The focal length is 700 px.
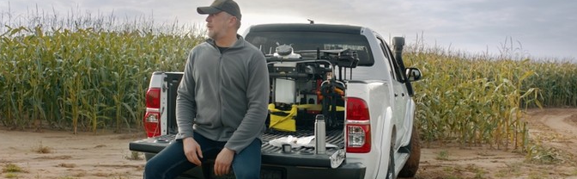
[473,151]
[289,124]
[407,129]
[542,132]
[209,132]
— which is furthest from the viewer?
[542,132]

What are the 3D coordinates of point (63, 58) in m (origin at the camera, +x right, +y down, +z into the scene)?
(-3.35, -0.45, 10.24)

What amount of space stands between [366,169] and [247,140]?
2.52ft

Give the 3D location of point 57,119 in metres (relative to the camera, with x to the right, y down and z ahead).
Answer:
(-3.44, 0.44, 10.26)

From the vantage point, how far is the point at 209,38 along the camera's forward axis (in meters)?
3.95

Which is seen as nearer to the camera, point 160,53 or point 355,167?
point 355,167

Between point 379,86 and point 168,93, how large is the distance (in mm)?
1406

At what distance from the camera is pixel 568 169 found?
8369 millimetres

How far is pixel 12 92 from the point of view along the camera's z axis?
32.8ft

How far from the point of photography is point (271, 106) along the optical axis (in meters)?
4.70

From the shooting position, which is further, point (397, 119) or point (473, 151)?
point (473, 151)

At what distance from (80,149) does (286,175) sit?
17.6 ft

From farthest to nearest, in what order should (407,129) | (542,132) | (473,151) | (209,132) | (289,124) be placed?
(542,132) > (473,151) > (407,129) > (289,124) > (209,132)

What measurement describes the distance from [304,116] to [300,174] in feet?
3.94

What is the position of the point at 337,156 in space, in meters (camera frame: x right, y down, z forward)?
(0.27, 0.37, 3.92)

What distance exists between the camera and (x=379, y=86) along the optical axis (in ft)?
14.5

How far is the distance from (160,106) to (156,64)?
6176 mm

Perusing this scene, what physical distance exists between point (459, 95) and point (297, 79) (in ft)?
19.4

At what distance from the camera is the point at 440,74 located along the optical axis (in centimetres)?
1114

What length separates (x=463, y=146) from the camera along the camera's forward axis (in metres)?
10.2

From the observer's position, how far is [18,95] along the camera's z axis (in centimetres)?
1016

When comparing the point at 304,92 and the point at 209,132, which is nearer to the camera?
the point at 209,132

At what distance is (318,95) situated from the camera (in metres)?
4.77
